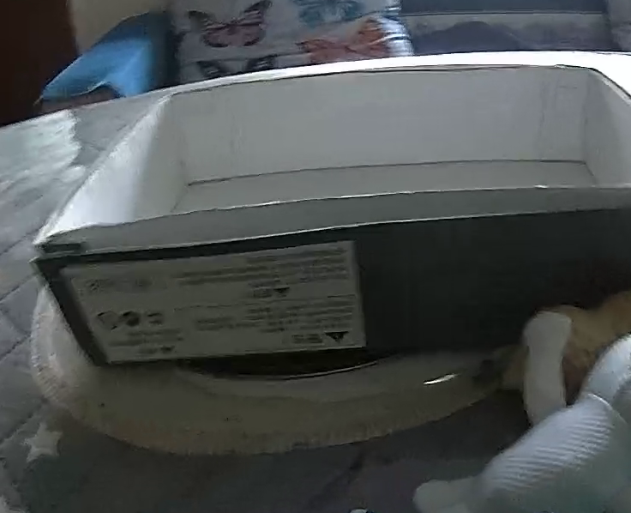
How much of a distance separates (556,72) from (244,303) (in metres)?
0.254

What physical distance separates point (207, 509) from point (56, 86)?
129.9cm

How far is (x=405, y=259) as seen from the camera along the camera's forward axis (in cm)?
23.3

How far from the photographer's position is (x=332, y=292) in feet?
0.800

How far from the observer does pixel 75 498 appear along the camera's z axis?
0.225 meters

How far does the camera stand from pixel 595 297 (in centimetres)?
24.1

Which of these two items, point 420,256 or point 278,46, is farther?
point 278,46

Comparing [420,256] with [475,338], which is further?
[475,338]

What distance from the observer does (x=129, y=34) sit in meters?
1.590

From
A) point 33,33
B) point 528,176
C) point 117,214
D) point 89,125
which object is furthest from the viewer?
point 33,33

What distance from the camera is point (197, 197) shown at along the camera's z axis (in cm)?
41.7

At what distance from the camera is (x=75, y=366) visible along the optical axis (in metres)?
0.292

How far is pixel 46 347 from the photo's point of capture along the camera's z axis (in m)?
0.309

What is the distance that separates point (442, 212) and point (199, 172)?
0.245 m

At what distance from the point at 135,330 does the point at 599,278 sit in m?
0.194

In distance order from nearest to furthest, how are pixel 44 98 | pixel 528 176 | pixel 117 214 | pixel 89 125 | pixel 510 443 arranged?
pixel 510 443
pixel 117 214
pixel 528 176
pixel 89 125
pixel 44 98

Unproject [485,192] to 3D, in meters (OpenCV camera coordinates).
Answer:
(0.061, -0.024, 0.225)

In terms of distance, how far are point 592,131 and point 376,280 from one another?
0.719 ft

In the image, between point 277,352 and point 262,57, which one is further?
point 262,57

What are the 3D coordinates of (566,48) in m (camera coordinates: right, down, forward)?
(0.728, -0.665, 1.780)

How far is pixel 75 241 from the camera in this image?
0.245 metres

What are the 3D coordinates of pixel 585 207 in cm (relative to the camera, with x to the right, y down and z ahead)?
(9.7, -2.0, 21.7)

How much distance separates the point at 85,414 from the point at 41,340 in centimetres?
7.1
